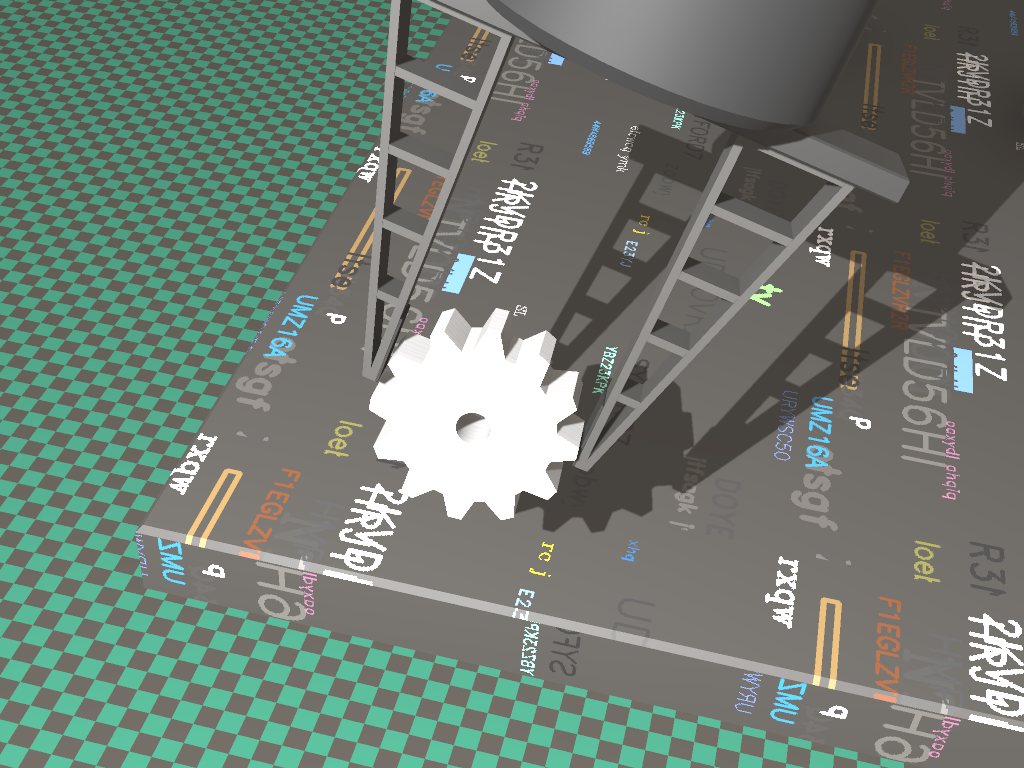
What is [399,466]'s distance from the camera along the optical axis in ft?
1.513

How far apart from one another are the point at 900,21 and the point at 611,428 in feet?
1.601

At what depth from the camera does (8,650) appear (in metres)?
1.559

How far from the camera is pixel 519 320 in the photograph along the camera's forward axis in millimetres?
525

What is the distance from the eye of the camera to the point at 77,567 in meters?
1.657

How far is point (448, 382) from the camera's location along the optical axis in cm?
33.1

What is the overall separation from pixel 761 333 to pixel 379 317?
231 mm

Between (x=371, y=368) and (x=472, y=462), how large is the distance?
0.033 meters

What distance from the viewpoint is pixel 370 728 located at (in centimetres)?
151.1

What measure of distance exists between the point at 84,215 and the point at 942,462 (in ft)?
6.348

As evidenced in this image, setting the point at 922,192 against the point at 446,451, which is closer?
the point at 446,451

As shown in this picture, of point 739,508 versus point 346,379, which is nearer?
point 739,508

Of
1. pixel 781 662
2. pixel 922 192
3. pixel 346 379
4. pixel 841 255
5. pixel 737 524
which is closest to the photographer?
pixel 781 662

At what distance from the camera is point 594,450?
33.7 cm

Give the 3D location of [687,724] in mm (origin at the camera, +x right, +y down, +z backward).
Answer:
(193, 375, -1541)

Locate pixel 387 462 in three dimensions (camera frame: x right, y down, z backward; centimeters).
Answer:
(-4.1, 2.6, -46.2)

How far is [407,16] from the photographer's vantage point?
30.6 cm

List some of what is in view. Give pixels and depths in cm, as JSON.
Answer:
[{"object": "gear", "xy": [490, 388], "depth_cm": 33.0}]
